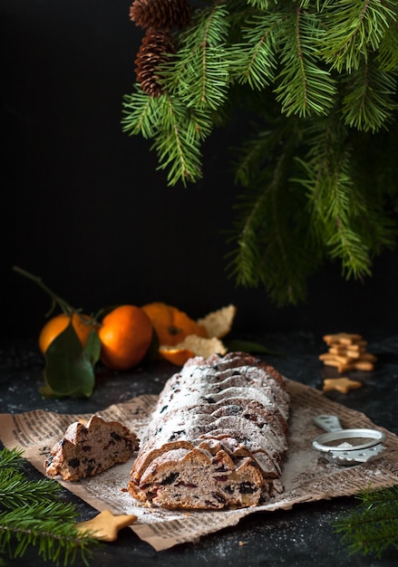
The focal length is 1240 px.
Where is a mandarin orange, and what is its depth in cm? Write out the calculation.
Location: (124, 337)
Edge pixels: (114, 369), (135, 305)
Size in pixels = √((135 − 114)² + (369 − 305)²) = 67 px
Actual size ≈ 6.5 cm
Distance = focal length × actual size ÷ size in pixels = 1240 × 6.5 ÷ 67 = 120.3 cm
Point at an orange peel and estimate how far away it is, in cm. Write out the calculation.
Location: (201, 341)
Edge pixels: (169, 360), (236, 312)
Size in pixels = √((236 − 169)² + (360 − 312)²) = 82 px
Actual size ≈ 8.2 cm
Distance = focal length × actual size ÷ size in pixels = 1240 × 8.2 ÷ 82 = 124.0 cm
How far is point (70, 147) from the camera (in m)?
1.282
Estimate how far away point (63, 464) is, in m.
0.930
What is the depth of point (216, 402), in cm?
96.4
